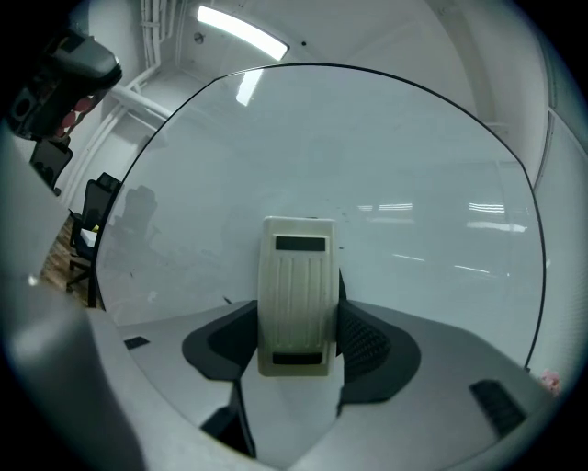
How far into the scene is the eraser seen at (294,277), counting from the camera, in meters?
0.090 m or so.
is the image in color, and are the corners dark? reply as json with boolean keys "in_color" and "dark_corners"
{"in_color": true, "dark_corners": true}
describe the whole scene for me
a gripper with black fingertips holds a pale rectangular block with dark strips near its ends, in front of a large shiny white surface with a dark edge. lights reflect off the surface, and there's a lit ceiling light and white pipes above. on the left there's some dark furniture and a bit of brown floor.
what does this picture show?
a fisheye view of a gripper holding a pale, ridged rectangular object in front of a big glossy white surface.
Check whether the surface at (248,315) lies at a greater depth than the surface at (295,226). Reply YES or NO.
NO
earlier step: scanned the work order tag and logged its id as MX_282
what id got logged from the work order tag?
the logged id was MX_282.
The surface at (322,290): more than 0.06 m from the lens or not? Reply YES or NO.
YES
